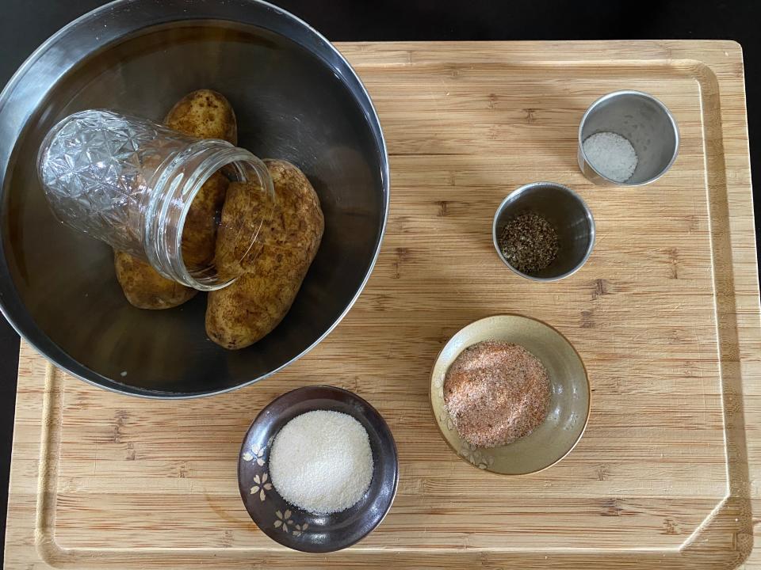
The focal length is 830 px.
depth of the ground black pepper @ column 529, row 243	52.6 cm
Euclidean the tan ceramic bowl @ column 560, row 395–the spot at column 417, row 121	19.8 cm
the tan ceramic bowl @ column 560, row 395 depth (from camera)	51.5 cm
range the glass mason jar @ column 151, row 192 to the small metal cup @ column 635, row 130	31.1 cm
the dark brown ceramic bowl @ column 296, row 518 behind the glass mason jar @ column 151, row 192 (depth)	10.4 cm
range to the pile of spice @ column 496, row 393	51.5 cm
